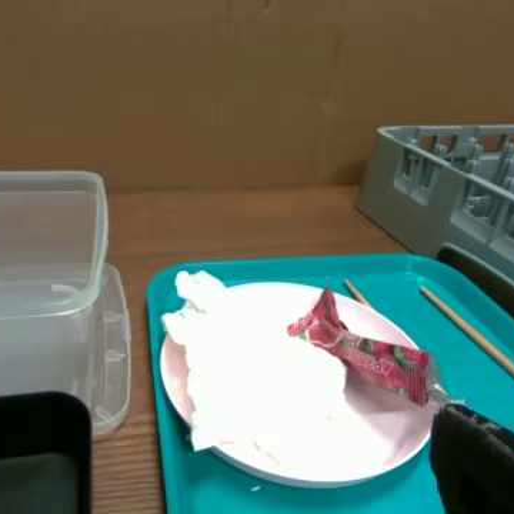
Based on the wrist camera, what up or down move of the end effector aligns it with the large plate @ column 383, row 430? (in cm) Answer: down 15.5
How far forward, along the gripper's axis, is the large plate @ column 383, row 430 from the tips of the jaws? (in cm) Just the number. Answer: 14.5
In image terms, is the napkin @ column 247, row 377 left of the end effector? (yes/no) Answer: no
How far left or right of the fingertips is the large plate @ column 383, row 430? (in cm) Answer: right 10.9
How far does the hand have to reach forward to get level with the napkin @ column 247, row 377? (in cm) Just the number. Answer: 16.3
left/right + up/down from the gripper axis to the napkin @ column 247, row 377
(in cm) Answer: right 2.2 / down 12.7
